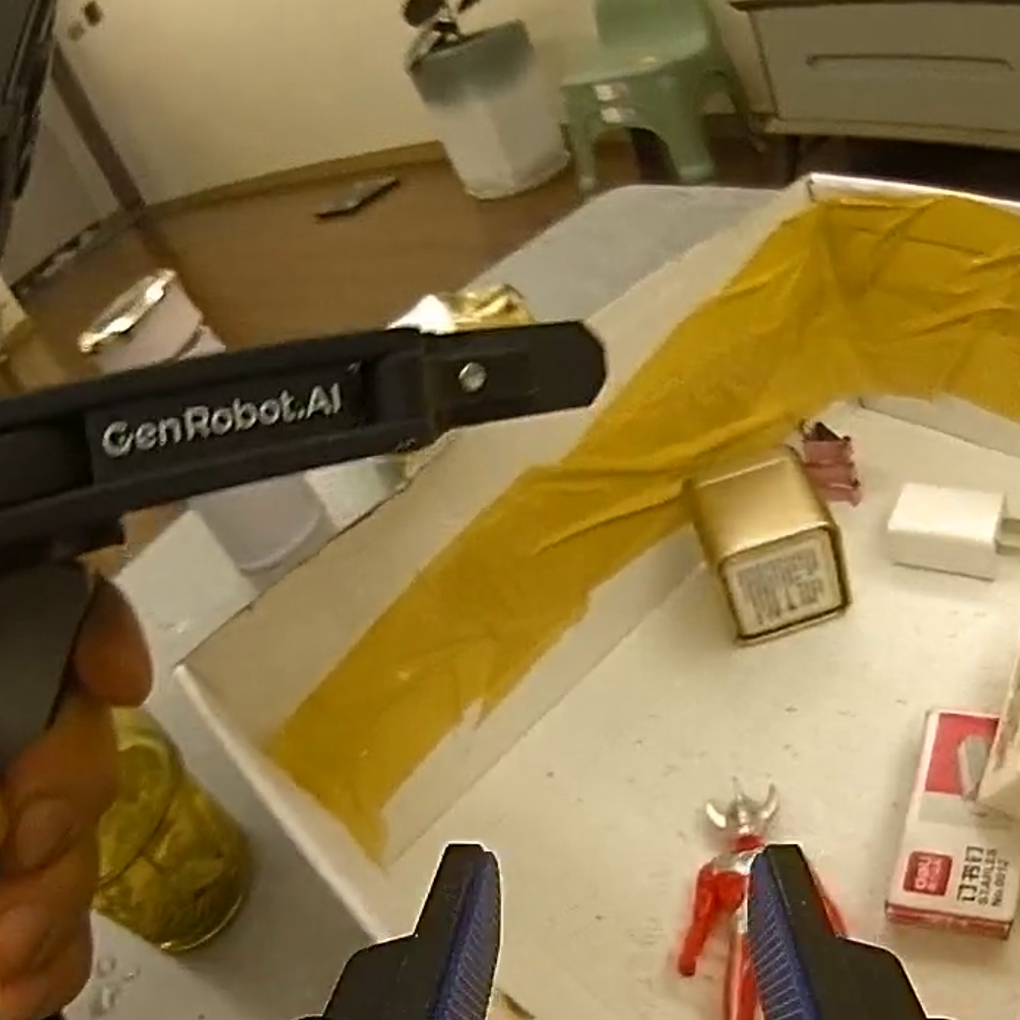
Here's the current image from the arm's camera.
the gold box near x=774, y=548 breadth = 1.8 inches.
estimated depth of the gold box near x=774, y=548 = 12.0 inches.
